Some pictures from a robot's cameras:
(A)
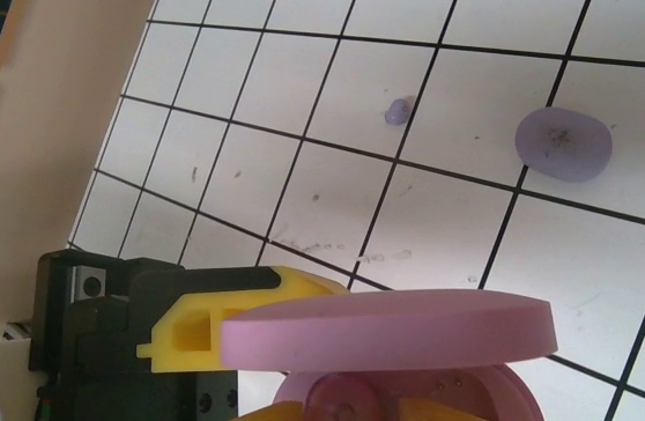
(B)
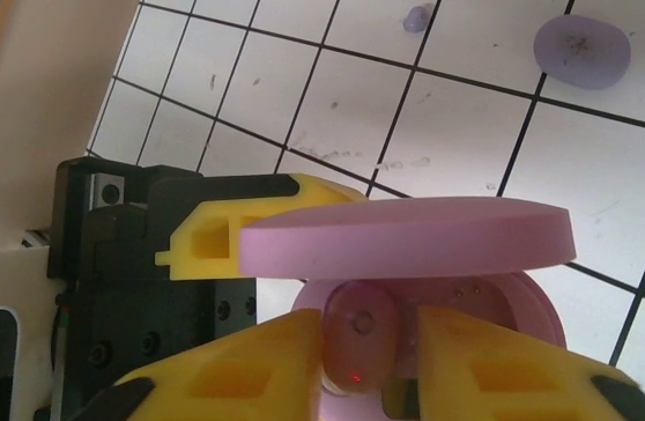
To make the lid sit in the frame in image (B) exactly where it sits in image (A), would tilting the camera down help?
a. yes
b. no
b. no
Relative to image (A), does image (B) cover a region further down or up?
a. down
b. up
a. down
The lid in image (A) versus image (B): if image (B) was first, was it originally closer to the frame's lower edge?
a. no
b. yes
a. no
